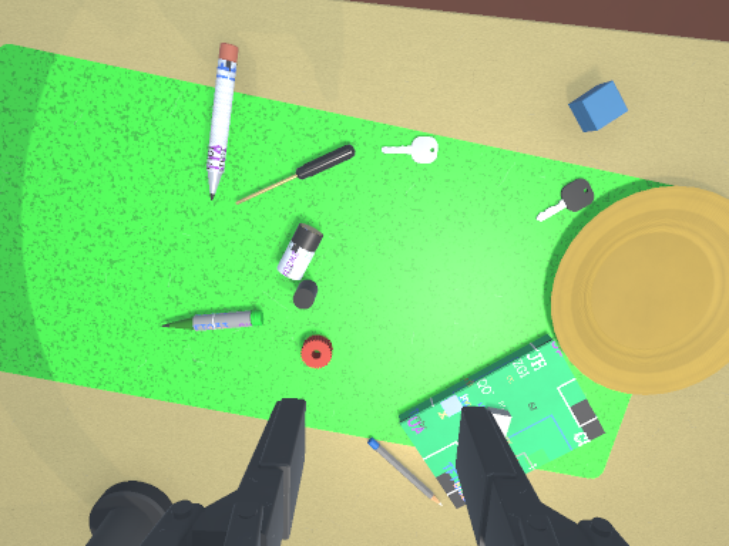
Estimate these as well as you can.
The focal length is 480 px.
Report fingertip-to-key seen at (417,150) range. (in inches) Reply in plain English.
=> 13.1 inches, roughly.
how far should the hand go to the side and up or down to be in front of the key seen at (571,198)
(in inches) Reply in plain English.
=> Adjust 7.6 inches right and 2.0 inches up.
Which is nearer to the fingertips of the gripper, the surface at (496,256) or the cylinder seen at (305,295)? Reply in plain English.
=> Looks like the cylinder seen at (305,295).
Relative to the fingertips, is the battery seen at (299,252) or the marker seen at (221,114) nearer? Reply in plain English.
=> The closer one is the battery.
